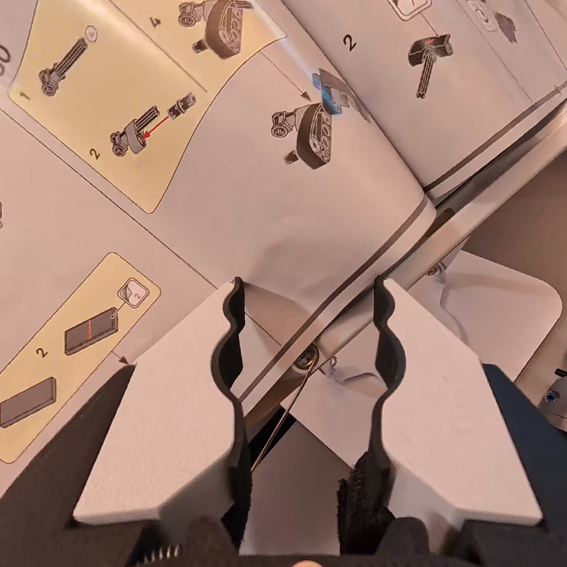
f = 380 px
farther from camera (the point at x=477, y=86 vs the point at x=536, y=208) = The point at x=536, y=208.
the point at x=431, y=142 observed depth = 15.7 centimetres.
measured distance the point at x=523, y=217 to the point at x=477, y=86 = 27.7 centimetres.
additional distance the point at x=545, y=34 beyond the point at x=134, y=40 = 6.1 centimetres.
farther of the point at x=277, y=84 and the point at x=523, y=217 = The point at x=523, y=217.
